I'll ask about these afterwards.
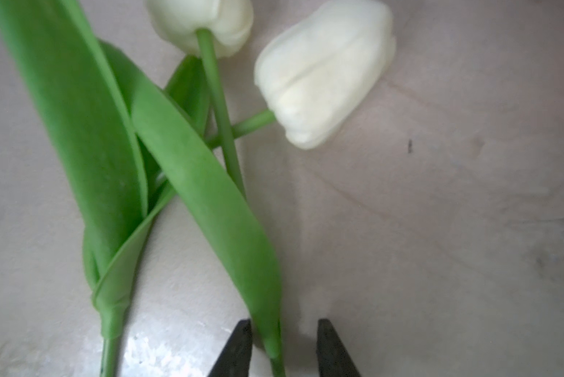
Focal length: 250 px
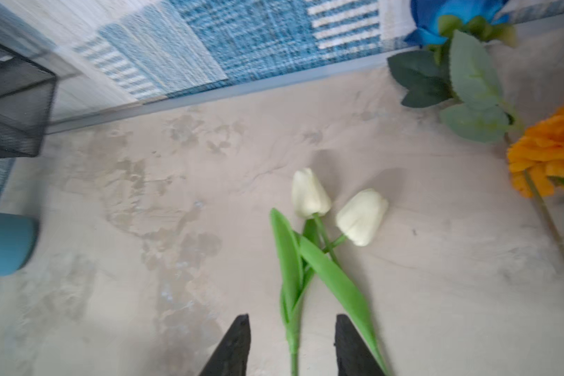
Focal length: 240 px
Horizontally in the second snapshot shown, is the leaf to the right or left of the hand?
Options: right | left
right

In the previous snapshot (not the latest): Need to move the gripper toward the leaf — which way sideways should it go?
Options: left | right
left

